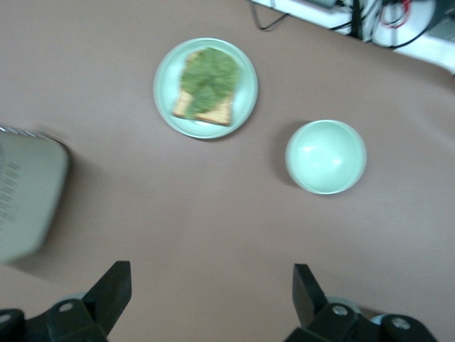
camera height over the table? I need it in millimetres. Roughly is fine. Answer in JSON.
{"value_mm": 562}
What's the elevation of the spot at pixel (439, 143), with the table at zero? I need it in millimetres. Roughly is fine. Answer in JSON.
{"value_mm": 0}
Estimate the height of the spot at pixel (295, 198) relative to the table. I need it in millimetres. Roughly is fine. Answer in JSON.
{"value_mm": 0}
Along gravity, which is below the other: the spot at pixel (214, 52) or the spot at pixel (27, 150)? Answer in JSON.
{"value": "spot at pixel (214, 52)"}
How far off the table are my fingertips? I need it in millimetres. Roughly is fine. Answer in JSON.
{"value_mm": 399}
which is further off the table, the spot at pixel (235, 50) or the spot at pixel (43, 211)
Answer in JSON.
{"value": "spot at pixel (43, 211)"}
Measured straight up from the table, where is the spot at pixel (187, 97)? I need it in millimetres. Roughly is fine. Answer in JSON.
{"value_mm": 25}
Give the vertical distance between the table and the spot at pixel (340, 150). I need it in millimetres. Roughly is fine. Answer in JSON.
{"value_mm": 19}
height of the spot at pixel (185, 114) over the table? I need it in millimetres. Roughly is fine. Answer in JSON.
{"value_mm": 31}
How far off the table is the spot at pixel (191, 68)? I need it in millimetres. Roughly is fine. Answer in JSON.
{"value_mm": 26}
